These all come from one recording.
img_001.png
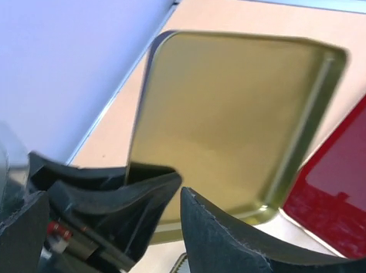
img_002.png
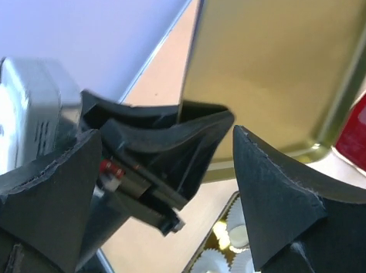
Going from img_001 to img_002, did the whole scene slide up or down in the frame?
up
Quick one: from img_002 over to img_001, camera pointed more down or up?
up
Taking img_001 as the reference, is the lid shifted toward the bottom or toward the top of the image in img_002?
toward the top
